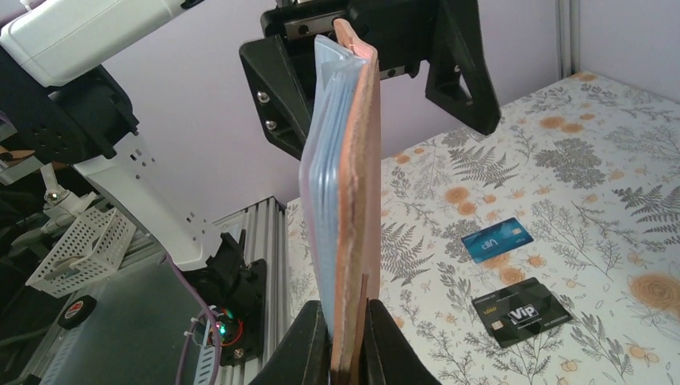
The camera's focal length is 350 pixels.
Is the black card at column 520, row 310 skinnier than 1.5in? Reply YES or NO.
NO.
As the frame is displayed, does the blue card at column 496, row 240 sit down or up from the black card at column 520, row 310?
Up.
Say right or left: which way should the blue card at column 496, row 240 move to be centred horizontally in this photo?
Left.
